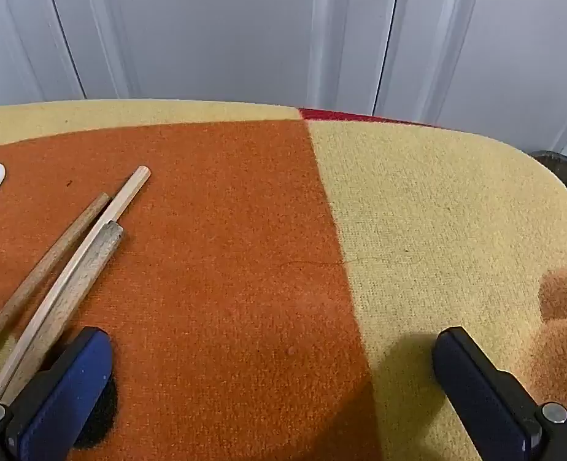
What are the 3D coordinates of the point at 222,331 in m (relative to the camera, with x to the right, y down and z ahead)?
(-0.019, 0.031, 0.114)

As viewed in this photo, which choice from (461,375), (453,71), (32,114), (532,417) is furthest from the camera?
(453,71)

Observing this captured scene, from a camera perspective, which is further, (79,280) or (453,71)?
(453,71)

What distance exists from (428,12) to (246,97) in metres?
0.280

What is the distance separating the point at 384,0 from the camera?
38.6 cm

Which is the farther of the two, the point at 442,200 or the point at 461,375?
the point at 442,200

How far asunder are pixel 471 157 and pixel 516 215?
0.036 m

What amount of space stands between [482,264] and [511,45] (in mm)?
460

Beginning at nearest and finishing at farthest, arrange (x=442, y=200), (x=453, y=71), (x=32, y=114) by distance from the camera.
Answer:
(x=442, y=200)
(x=32, y=114)
(x=453, y=71)

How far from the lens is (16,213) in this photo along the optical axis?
0.449 ft

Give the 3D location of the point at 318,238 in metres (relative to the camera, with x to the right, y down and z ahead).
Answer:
(0.012, 0.003, 0.133)

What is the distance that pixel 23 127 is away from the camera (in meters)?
0.171

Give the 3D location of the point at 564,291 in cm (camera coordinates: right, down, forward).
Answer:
(11.4, 2.5, 12.1)

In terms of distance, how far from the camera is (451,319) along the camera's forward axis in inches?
4.58

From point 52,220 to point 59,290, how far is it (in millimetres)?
38

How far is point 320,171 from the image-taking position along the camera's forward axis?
15.1cm

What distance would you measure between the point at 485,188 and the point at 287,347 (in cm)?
11.1

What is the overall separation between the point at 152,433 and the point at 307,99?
1.641 ft

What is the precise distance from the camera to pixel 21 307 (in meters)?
0.110

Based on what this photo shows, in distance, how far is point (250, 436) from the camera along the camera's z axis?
95 mm

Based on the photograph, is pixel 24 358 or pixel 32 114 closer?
pixel 24 358

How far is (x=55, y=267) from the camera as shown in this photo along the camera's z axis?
0.401 feet

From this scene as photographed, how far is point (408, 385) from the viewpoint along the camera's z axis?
104 mm
